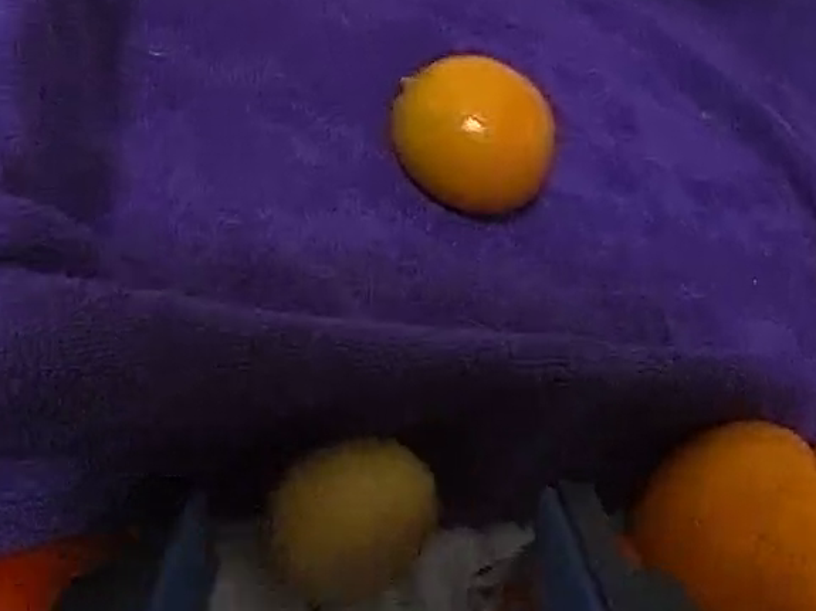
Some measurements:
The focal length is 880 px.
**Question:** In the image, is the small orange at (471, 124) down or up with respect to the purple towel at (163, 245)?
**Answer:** Up.

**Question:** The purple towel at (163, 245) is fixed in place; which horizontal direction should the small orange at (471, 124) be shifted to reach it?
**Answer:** Left.

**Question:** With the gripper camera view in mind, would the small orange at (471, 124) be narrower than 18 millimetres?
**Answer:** No.

